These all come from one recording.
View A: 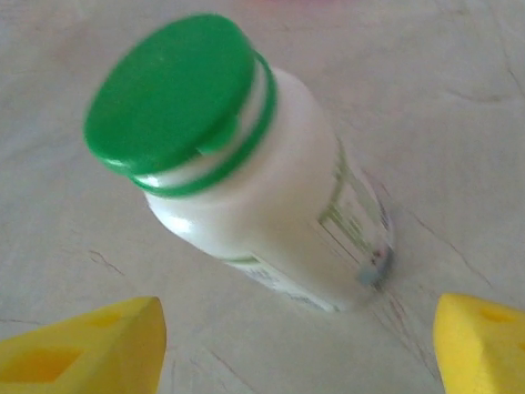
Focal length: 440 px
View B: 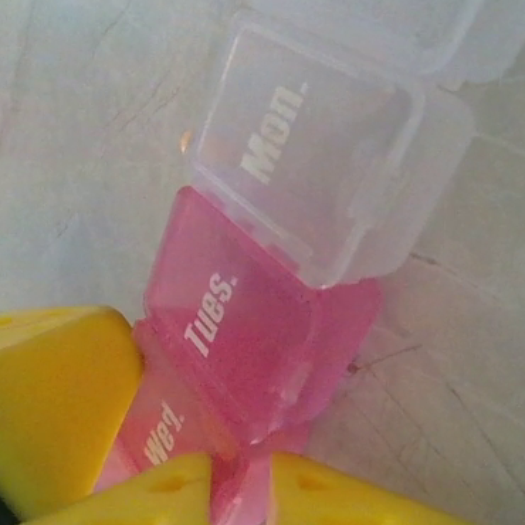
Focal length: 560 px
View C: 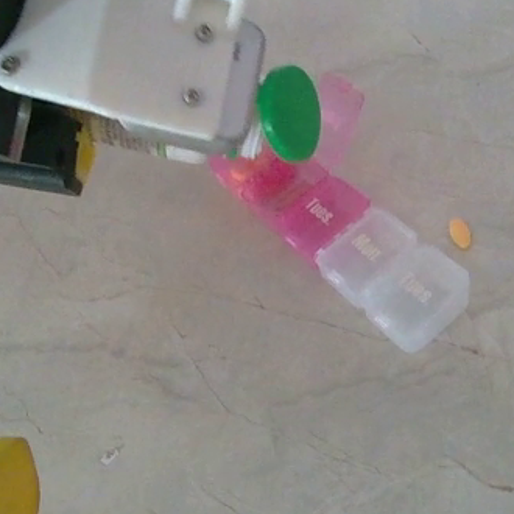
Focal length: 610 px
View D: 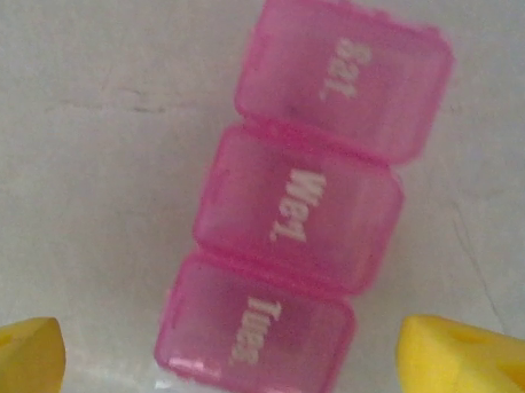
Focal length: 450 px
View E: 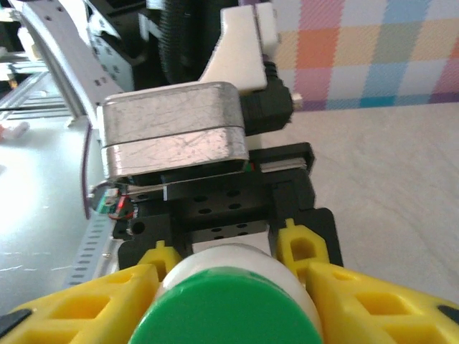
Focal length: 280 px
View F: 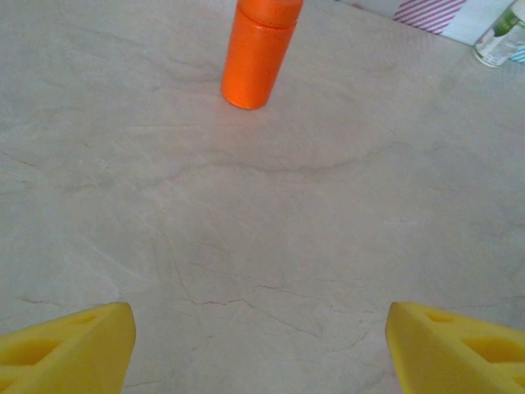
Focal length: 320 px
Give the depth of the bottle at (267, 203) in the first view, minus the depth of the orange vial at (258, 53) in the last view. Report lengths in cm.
-17.6

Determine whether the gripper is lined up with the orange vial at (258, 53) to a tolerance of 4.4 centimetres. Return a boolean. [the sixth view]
False

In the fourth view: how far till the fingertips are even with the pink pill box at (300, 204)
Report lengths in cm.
1.1

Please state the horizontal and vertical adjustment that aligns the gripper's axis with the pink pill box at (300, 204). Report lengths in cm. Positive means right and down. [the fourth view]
1.5, -2.6

